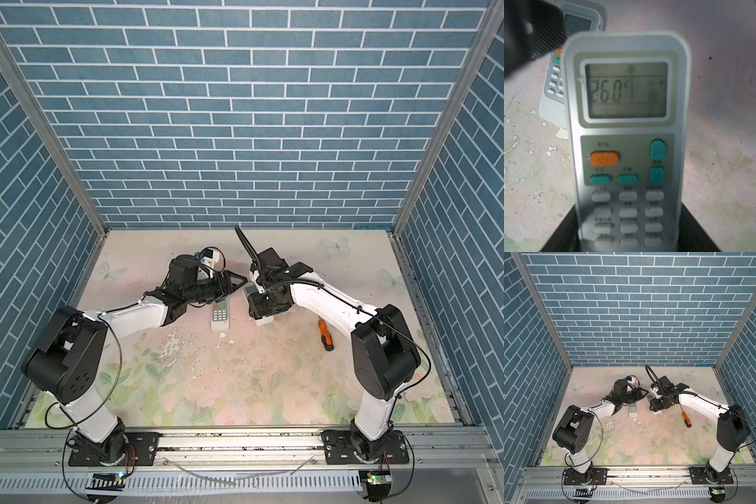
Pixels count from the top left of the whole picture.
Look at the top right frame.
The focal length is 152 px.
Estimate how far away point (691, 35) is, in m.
0.16
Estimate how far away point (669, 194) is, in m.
0.07
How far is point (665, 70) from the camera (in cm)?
6.2
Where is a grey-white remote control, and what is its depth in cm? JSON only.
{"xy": [627, 126], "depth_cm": 6.7}
